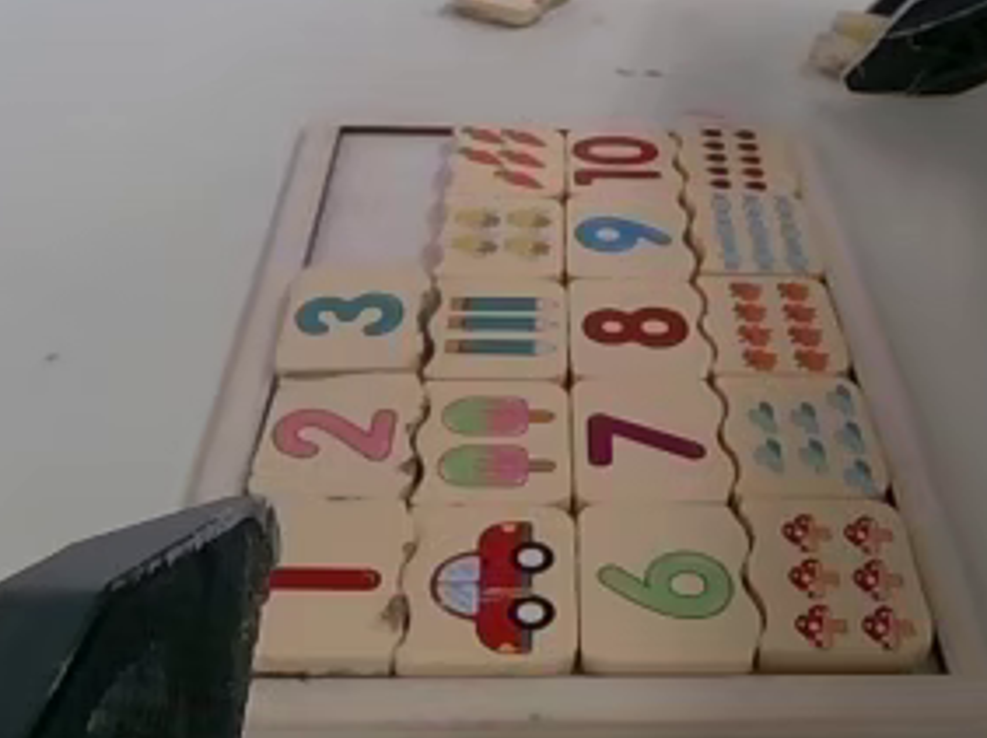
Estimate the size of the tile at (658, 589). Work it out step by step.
Physical size ≈ 2.7 cm
Edge pixels: (579, 589), (747, 589)
Apparent size = 747 − 579 = 168 px
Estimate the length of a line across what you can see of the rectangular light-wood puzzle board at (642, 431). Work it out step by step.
Physical size ≈ 13.1 cm
Edge pixels: (208, 431), (915, 431)
Apparent size = 915 − 208 = 707 px
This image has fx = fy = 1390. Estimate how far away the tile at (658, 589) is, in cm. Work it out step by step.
Depth = focal length × physical size / apparent size = 1390 × 2.7 / 168 = 22.3 cm
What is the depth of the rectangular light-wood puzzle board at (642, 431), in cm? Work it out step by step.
Depth = focal length × physical size / apparent size = 1390 × 13.1 / 707 = 25.8 cm
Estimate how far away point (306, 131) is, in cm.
35.1
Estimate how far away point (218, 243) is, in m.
0.307
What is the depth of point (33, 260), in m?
0.297
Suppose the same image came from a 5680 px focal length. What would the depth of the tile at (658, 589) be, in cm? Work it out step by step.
Depth = focal length × physical size / apparent size = 5680 × 2.7 / 168 = 91.3 cm
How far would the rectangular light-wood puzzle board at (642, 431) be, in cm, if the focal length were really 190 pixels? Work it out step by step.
Depth = focal length × physical size / apparent size = 190 × 13.1 / 707 = 3.5 cm
